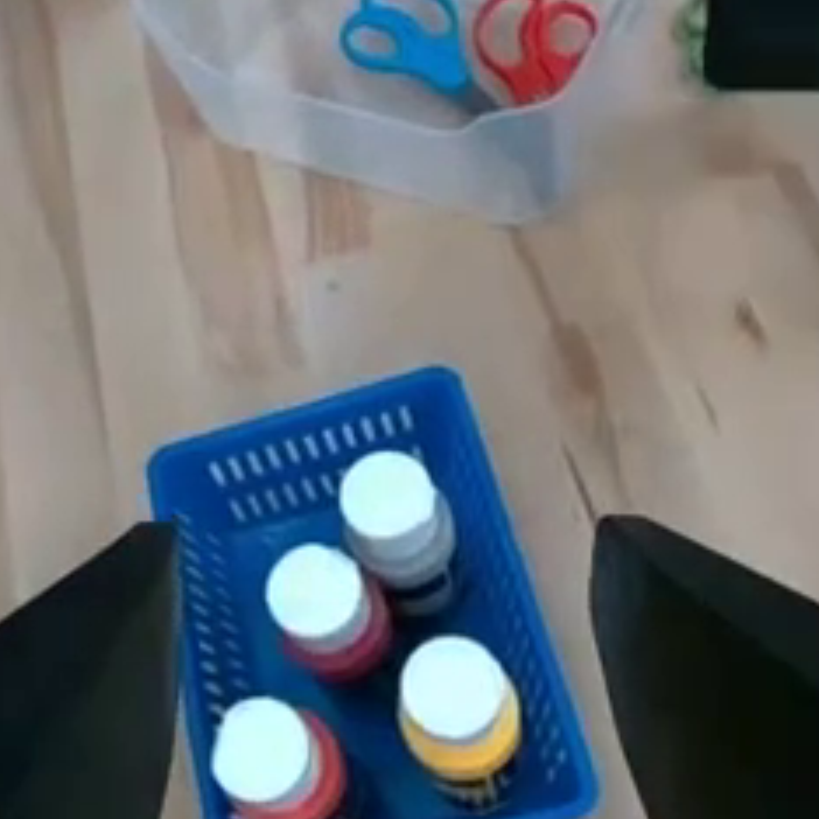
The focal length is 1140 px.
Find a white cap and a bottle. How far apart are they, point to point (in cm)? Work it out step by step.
White cap: pixel (456, 680), depth: about 29.8 cm
Bottle: pixel (400, 537), depth: about 32.4 cm
Gap in the image plane: about 3.6 cm
Depth gap = 32.4 - 29.8 = 2.6 cm
Distance = sqrt(gap in the image plane^2 + depth gap^2) = sqrt(3.6^2 + 2.6^2) = 4.4 cm
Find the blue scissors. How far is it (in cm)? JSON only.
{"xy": [393, 43], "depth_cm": 55.0}
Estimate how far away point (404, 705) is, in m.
0.300
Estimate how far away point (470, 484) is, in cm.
38.5
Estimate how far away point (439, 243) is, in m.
0.489
